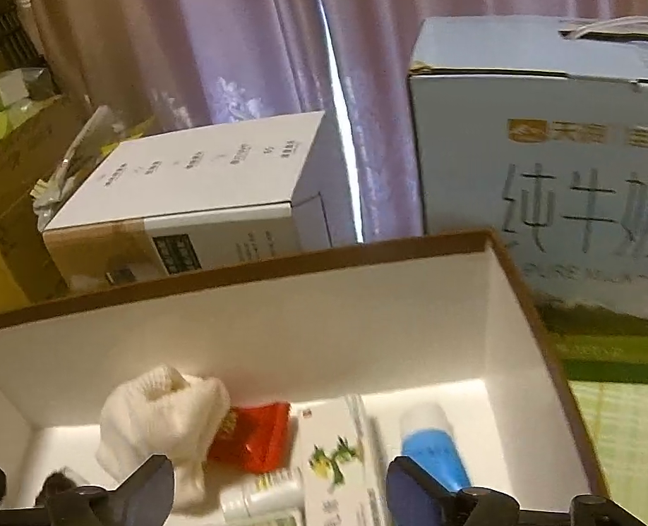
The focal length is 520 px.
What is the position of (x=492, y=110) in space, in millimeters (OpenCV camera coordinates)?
(77, -71, 226)

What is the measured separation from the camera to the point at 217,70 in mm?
1375

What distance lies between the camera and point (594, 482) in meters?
0.15

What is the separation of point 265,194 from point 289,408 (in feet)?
0.43

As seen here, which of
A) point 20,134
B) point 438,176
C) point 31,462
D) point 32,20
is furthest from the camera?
point 32,20

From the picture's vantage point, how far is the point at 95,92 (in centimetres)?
150.8

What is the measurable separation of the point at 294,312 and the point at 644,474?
0.762 ft

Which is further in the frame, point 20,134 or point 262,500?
point 20,134

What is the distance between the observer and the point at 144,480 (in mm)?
100

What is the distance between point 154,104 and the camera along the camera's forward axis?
1.49 meters

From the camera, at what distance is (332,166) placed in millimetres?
381

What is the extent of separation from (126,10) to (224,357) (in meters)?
1.35

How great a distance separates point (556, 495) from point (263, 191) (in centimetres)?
22.2

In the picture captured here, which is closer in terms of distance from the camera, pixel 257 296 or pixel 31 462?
pixel 257 296

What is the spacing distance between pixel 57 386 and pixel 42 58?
64.47 inches

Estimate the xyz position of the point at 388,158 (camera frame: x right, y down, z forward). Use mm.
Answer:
(167, -272, 1340)

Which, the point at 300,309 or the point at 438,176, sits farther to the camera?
the point at 300,309

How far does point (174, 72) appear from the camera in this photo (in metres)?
1.41

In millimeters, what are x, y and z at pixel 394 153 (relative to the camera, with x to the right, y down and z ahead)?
(181, -284, 1333)

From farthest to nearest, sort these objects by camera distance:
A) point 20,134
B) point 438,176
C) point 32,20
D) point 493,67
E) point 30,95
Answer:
point 32,20, point 30,95, point 20,134, point 438,176, point 493,67

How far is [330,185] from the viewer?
1.213 ft

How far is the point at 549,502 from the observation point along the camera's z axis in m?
0.20

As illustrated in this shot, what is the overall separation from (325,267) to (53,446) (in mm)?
252
